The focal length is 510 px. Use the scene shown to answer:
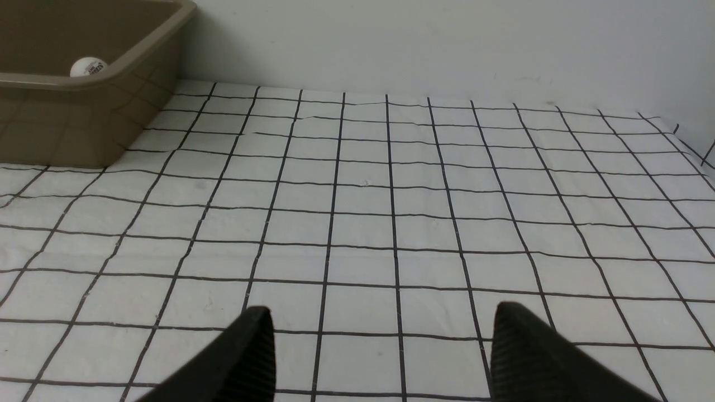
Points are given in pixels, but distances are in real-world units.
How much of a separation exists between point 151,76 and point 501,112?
363 mm

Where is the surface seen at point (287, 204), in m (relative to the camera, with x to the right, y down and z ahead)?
(-0.065, -0.004, 0.406)

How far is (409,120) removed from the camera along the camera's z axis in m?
0.539

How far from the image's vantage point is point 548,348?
0.303ft

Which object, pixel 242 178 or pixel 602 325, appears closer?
pixel 602 325

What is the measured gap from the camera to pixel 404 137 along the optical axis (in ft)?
1.665

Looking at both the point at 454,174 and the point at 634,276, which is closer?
the point at 634,276

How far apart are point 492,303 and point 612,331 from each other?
0.074 meters

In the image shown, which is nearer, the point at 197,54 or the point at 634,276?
the point at 634,276

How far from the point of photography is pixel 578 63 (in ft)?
1.834

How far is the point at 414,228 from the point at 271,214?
0.365 feet

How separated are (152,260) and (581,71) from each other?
47.9 centimetres

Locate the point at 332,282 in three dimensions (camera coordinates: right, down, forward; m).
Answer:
(-0.024, 0.049, 0.338)

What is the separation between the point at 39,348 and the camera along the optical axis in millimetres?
284

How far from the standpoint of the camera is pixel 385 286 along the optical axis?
0.337 m

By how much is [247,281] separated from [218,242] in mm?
48

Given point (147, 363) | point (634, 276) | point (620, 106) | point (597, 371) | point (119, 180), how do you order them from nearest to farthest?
1. point (597, 371)
2. point (147, 363)
3. point (634, 276)
4. point (119, 180)
5. point (620, 106)

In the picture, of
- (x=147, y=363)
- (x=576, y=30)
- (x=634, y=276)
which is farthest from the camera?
(x=576, y=30)

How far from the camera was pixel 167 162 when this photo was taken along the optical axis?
0.445m

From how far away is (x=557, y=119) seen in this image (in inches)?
21.98

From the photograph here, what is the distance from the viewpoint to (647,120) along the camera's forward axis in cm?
56.9

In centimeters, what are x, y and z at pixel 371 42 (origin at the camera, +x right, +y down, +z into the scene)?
(0.3, -18.4, 55.6)

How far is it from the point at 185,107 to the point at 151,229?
0.680 feet
